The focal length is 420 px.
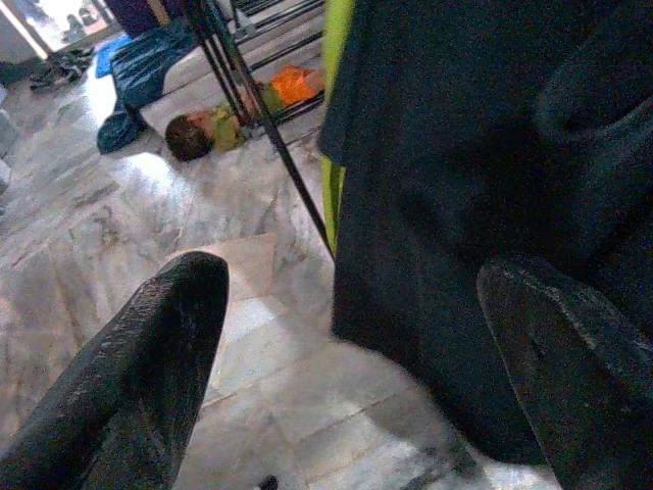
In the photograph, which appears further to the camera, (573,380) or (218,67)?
(218,67)

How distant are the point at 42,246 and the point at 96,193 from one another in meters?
0.231

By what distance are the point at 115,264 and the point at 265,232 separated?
17.00 inches

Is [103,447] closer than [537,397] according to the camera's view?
Yes

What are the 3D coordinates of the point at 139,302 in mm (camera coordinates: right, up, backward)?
(-33, -10, -70)

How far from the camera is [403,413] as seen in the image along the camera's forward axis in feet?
2.311

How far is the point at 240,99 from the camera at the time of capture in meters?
1.128

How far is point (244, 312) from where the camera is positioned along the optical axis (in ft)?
3.008

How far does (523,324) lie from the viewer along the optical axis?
0.080m

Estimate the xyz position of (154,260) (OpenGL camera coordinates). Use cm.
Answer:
(-46.5, -4.5, -108.9)

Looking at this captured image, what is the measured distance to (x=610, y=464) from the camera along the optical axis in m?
0.060

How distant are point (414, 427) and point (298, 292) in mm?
366

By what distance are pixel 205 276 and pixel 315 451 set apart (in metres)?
0.714

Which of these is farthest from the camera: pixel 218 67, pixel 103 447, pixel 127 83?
pixel 127 83

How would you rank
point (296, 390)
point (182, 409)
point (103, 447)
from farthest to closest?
1. point (296, 390)
2. point (182, 409)
3. point (103, 447)

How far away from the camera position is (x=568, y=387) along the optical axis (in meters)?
0.068

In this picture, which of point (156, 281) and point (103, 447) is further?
point (156, 281)

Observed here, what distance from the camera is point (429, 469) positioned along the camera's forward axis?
2.124 feet

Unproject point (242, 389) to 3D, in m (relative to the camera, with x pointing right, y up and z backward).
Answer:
(-0.174, -0.286, -0.810)

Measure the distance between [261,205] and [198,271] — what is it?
3.427 feet

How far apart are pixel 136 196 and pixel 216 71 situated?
1.669 feet

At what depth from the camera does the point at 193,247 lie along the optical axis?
3.545ft

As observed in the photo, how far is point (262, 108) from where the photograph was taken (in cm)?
65.9
